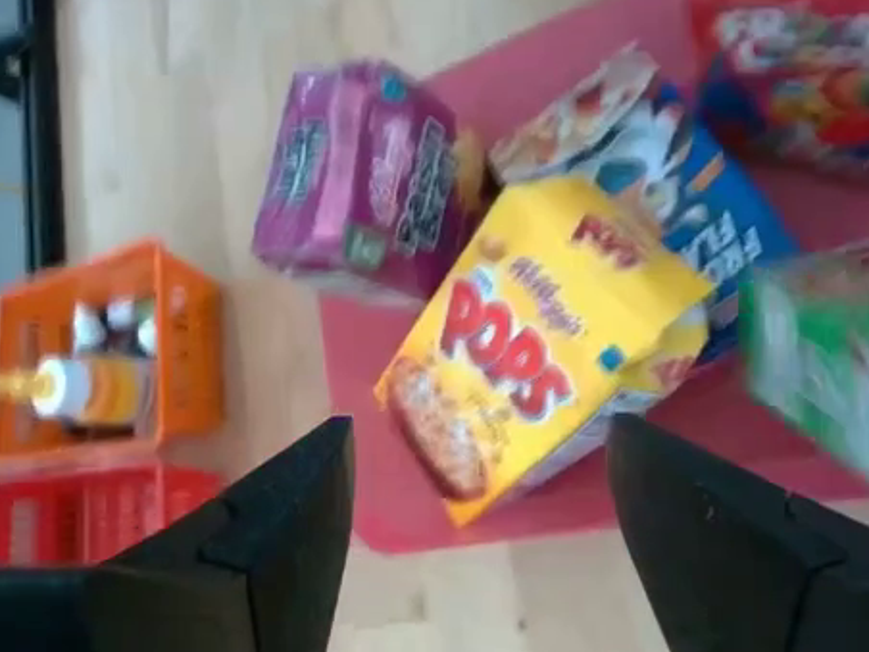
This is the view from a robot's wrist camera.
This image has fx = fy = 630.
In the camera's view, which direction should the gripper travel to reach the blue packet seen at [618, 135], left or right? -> right
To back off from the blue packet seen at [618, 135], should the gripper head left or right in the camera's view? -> left
